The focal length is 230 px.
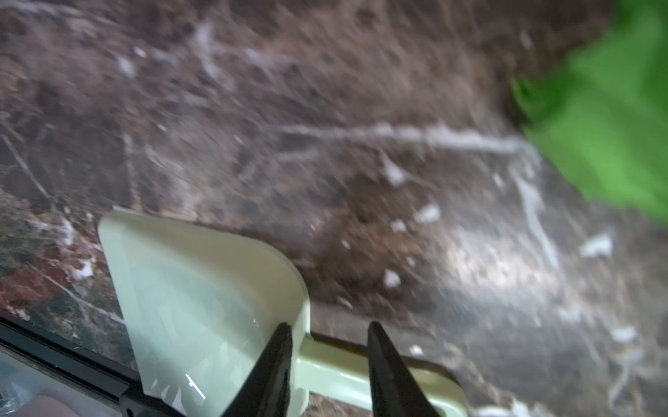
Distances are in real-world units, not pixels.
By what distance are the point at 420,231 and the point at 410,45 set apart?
62mm

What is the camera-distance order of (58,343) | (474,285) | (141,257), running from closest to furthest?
(474,285)
(141,257)
(58,343)

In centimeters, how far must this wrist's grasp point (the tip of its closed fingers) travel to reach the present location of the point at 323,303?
2.1

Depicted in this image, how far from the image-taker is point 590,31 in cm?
6.5

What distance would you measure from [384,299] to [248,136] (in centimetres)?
9.0

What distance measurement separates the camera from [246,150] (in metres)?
0.102

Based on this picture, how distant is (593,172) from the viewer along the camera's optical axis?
0.201 feet

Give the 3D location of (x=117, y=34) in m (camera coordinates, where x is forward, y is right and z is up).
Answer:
(0.102, -0.092, 0.068)

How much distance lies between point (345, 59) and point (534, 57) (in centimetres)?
5.7

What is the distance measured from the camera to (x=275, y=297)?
10.2 centimetres

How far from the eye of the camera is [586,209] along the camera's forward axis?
0.077 metres

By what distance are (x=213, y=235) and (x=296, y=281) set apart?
0.047 m

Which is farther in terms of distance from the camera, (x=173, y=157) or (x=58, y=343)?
(x=58, y=343)

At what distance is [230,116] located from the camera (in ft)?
0.326

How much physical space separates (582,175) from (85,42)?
7.72 inches

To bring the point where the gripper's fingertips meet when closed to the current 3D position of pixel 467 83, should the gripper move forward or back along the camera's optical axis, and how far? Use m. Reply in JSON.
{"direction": "back", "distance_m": 0.019}

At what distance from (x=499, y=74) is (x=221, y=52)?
0.099 metres

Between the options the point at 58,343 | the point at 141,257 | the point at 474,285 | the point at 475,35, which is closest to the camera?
the point at 475,35

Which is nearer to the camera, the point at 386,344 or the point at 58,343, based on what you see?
the point at 386,344

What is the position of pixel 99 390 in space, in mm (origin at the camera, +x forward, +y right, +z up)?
(200, -195, -151)

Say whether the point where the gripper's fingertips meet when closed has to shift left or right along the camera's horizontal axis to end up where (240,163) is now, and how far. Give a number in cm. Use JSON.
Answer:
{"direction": "left", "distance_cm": 3.8}

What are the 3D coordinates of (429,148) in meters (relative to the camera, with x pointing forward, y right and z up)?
(0.084, 0.036, 0.018)

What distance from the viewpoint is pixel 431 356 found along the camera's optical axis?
0.108m

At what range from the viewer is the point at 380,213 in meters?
0.095

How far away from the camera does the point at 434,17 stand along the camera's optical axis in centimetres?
7.3

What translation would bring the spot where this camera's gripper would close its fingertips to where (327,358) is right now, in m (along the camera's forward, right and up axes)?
(0.018, 0.001, -0.019)

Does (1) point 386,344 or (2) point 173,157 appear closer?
(1) point 386,344
